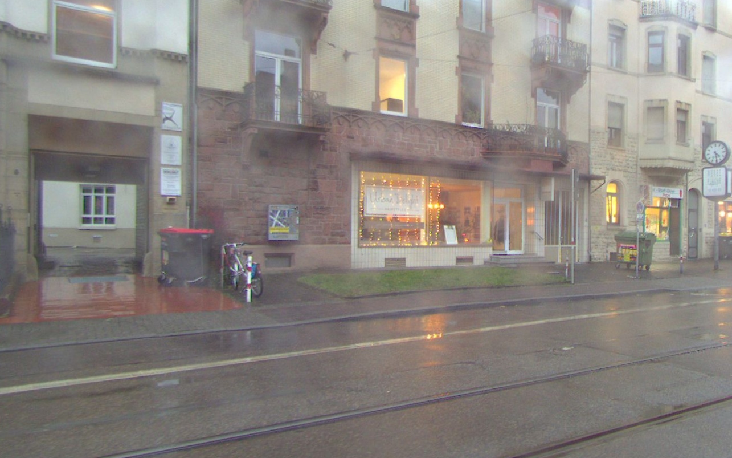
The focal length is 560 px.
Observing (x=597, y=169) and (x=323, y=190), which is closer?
(x=323, y=190)

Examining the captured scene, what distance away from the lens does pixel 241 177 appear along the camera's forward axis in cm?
1699

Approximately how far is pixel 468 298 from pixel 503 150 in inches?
411

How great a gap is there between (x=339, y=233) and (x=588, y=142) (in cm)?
1257

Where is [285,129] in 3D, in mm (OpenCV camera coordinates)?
(-2349, -2853, 17169)

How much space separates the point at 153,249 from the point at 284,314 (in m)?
7.02

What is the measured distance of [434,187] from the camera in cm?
2671

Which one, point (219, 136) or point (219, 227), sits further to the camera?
point (219, 136)

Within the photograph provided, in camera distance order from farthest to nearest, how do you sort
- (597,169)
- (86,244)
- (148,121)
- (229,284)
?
(86,244) → (597,169) → (148,121) → (229,284)

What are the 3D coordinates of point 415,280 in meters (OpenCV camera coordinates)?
(1.20, 1.20, 13.43)

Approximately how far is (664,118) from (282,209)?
18.6 m

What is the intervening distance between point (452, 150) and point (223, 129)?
319 inches

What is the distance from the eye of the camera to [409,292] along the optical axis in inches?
490

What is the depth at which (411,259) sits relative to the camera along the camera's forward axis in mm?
19631

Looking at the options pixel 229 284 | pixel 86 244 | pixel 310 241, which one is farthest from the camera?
pixel 86 244

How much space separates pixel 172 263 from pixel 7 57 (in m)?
6.05

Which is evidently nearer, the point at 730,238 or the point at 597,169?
the point at 597,169

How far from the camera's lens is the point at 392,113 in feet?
62.9

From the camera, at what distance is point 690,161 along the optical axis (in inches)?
1010

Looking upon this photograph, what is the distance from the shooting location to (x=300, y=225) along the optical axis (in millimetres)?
17869

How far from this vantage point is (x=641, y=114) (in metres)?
25.1

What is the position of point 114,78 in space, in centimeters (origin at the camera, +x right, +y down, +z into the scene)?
(-636, -369, 1527)

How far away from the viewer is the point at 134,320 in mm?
9331
